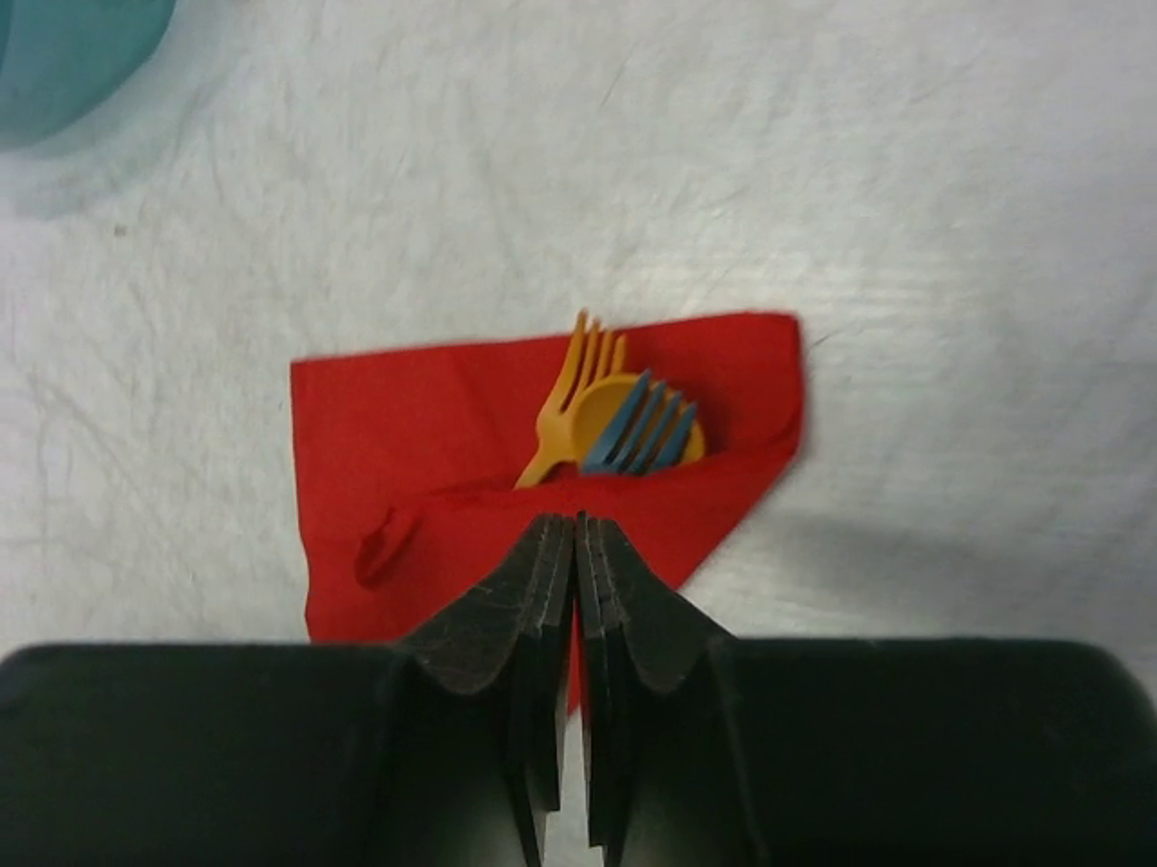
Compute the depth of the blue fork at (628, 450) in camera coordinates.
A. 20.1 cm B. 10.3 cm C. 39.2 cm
A
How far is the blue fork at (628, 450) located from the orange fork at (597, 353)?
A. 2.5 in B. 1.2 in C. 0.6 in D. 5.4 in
B
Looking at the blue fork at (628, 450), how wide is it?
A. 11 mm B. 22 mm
B
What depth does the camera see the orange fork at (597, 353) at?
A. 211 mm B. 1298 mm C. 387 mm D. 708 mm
A
